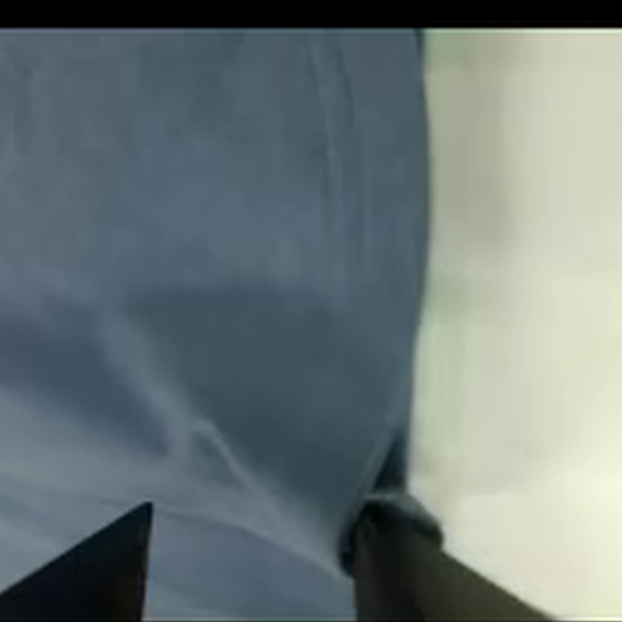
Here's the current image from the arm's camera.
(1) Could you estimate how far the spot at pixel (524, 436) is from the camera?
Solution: 7 inches
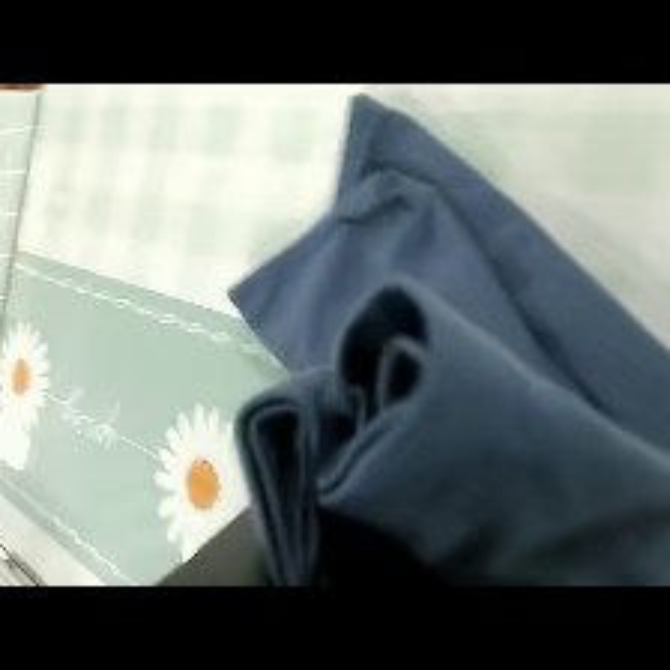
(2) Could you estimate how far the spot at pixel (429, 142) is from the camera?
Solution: 16 inches
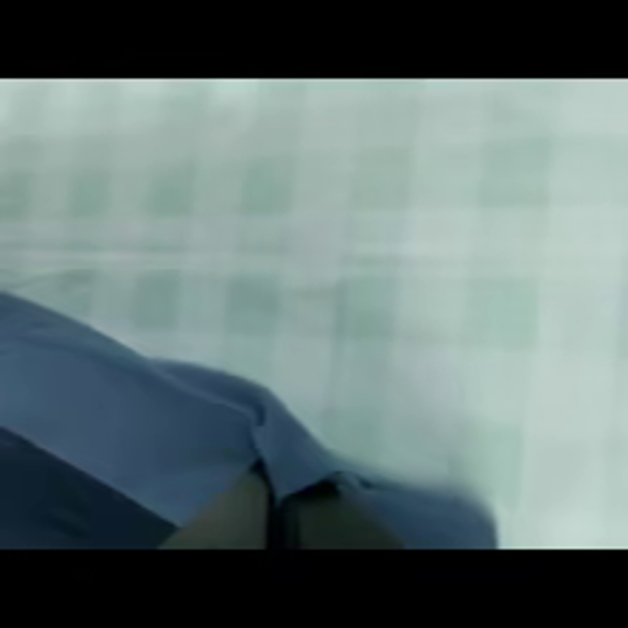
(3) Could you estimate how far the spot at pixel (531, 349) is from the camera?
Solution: 14 inches
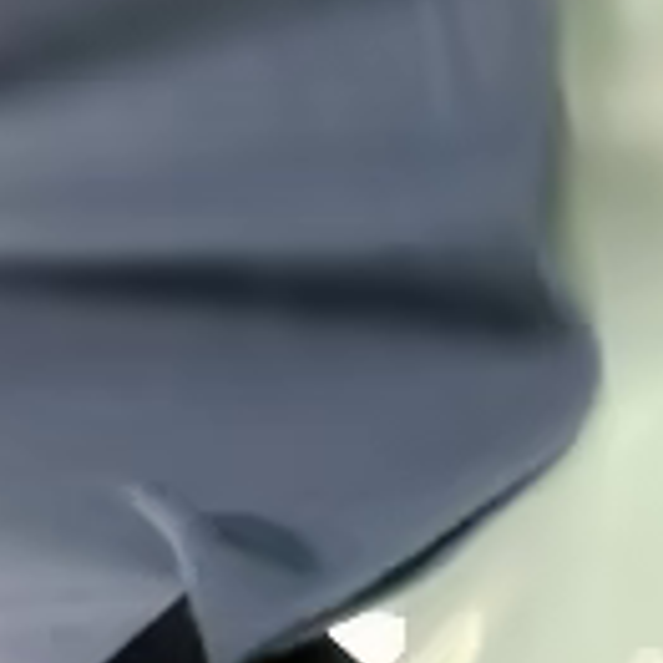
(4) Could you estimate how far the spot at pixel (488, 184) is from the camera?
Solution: 8 inches
